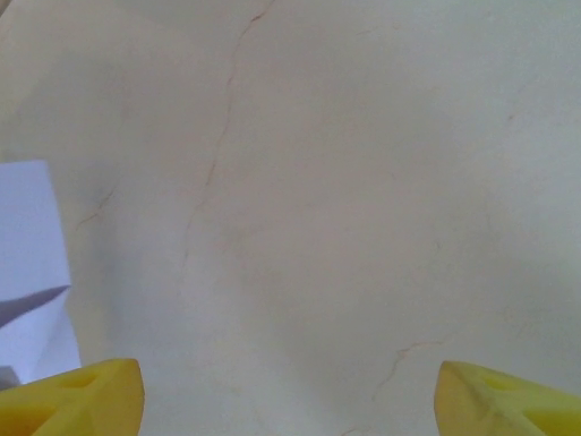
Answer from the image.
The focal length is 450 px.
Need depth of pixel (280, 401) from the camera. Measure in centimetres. around 25.9 cm
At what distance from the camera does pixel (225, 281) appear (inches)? around 11.3 in
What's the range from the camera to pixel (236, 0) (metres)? around 0.285 m
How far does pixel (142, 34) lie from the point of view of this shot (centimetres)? around 34.7 cm
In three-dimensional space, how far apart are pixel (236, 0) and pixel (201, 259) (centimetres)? around 17.1 cm
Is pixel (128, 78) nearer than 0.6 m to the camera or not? yes
